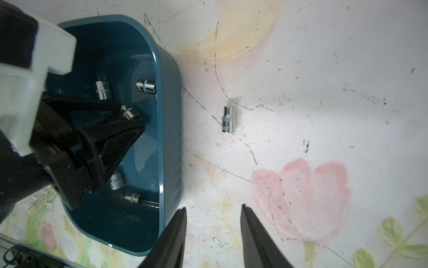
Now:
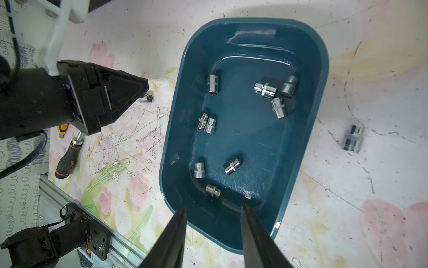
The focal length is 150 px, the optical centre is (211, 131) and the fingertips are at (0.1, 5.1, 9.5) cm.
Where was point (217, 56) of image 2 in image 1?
[100, 61]
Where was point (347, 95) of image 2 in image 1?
[219, 78]
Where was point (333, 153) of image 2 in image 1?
[220, 135]
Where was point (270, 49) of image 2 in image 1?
[132, 45]
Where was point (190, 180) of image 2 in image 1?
[111, 193]
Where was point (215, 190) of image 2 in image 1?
[133, 198]
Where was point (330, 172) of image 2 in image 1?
[222, 154]
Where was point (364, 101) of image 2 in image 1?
[233, 80]
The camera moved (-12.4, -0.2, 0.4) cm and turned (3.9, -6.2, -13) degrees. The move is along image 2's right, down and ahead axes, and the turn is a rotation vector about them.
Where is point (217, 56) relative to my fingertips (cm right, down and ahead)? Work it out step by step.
In image 1: (100, 61)
Lens distortion: small
Without the rotation = (100, 61) rotated by (-3.9, 6.2, 13) degrees = (141, 58)
Disparity in x = 141 − 217 = -76 px
Pixels from centre = 141 − 211 = -70 px
Depth = (focal length × move right − pixels from centre × move ahead) ÷ disparity = (150 × (-12.4) − (-70) × 0.4) ÷ (-76) = (-1860 − (-28)) ÷ (-76) = -1832 ÷ (-76) = 24.1 cm
Right of the camera ≈ 0.9 cm
Down from the camera ≈ -11.2 cm
From the fingertips = (right, down, depth) − fingertips = (0.9, -11.2, 24.1) − (0.1, 5.1, 9.5) = (0.8, -16.3, 14.6) cm
Would closing now pinch that exact spot? no
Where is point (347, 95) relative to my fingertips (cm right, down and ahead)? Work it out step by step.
In image 1: (219, 78)
Lens distortion: small
Without the rotation = (219, 78) rotated by (-3.9, 6.2, 13) degrees = (246, 93)
Disparity in x = 246 − 347 = -101 px
Pixels from centre = 246 − 211 = 35 px
Depth = (focal length × move right − pixels from centre × move ahead) ÷ disparity = (150 × (-12.4) − 35 × 0.4) ÷ (-101) = (-1860 − 14) ÷ (-101) = -1874 ÷ (-101) = 18.6 cm
Right of the camera ≈ 17.0 cm
Down from the camera ≈ -4.1 cm
From the fingertips = (right, down, depth) − fingertips = (17.0, -4.1, 18.6) − (0.1, 5.1, 9.5) = (16.9, -9.2, 9.1) cm
Would closing now pinch that exact spot? no
